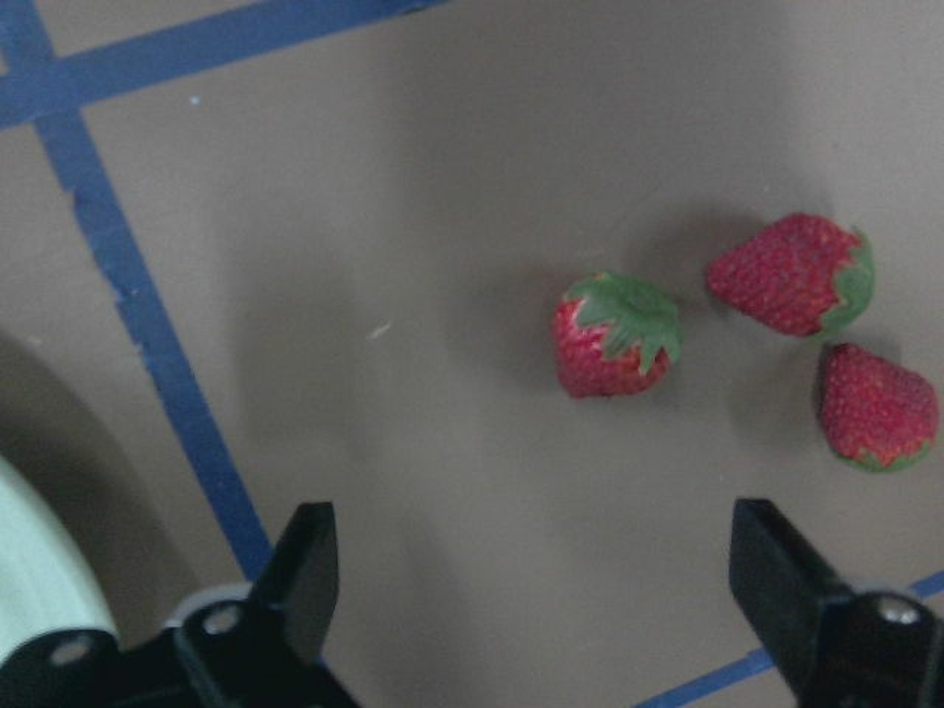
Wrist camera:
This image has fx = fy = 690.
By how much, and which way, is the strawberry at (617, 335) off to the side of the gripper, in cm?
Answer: Right 1.9 centimetres
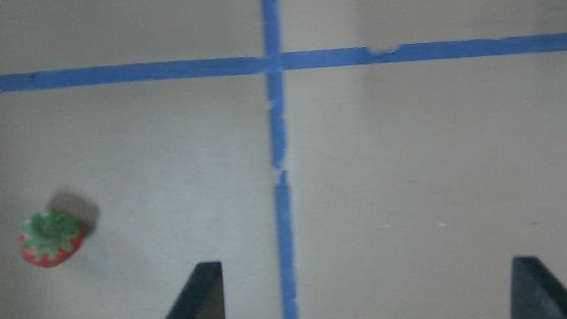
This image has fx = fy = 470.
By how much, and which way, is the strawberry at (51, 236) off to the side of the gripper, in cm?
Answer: Left 16.7 centimetres
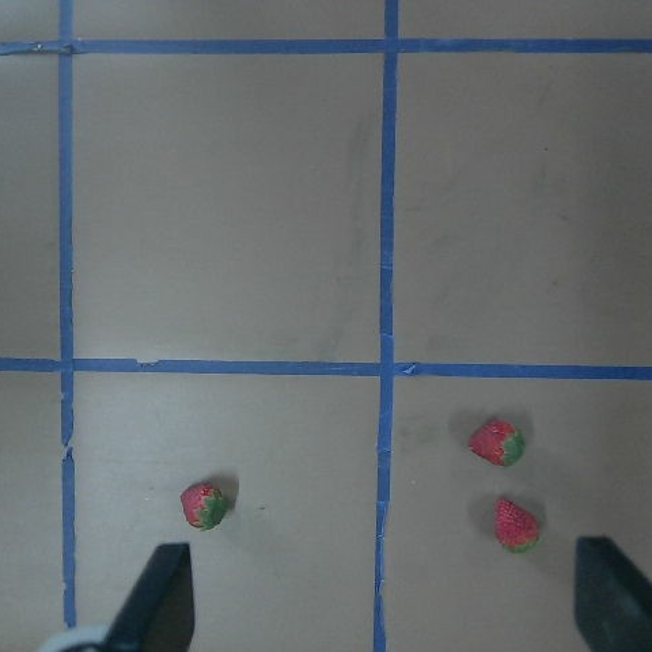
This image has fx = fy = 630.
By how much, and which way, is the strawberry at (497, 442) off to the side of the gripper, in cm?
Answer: Right 10.3 centimetres
